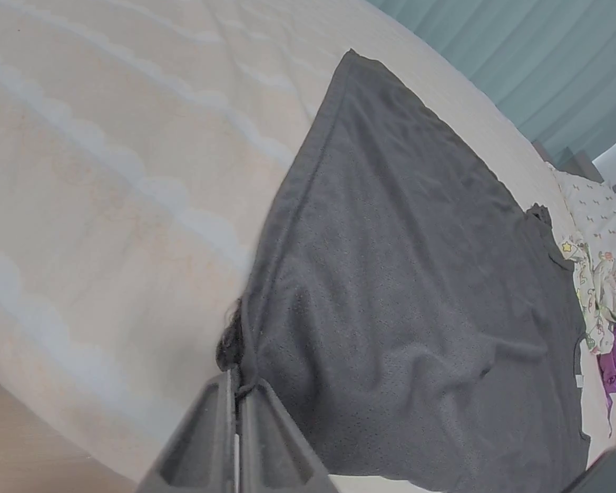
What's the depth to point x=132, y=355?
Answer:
about 83 millimeters
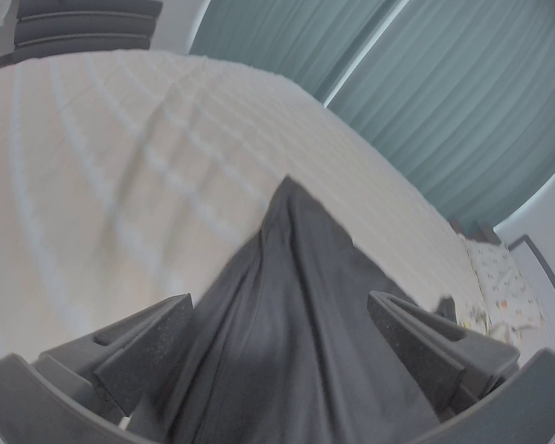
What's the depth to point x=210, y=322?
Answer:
about 133 millimeters
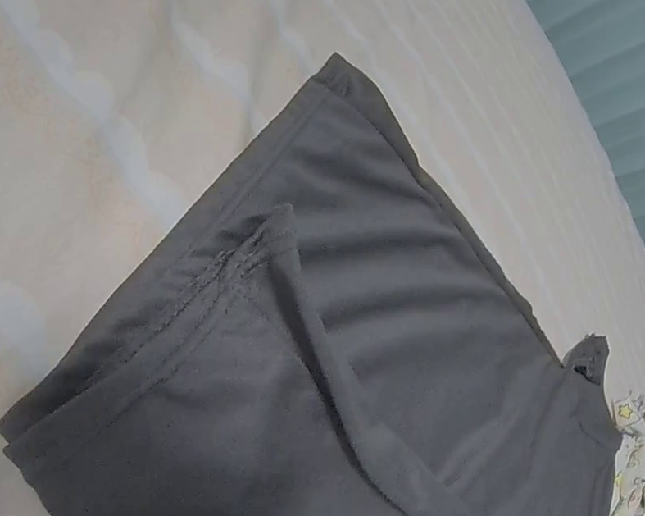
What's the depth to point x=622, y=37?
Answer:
about 1177 millimeters
